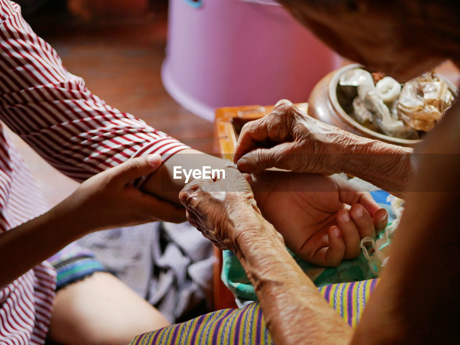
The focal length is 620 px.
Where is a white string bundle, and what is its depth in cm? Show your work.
Location: (383, 241)
Endpoints: (371, 269), (400, 199)
Size in the image = √((400 - 371)² + (269 - 199)²) = 76 px
Physical size ≈ 11.0 cm
Depth = focal length × physical size / size in the image = 620 × 11.0 / 76 = 89.7 cm
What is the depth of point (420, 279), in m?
0.62
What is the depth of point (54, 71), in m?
0.98
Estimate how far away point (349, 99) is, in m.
1.10
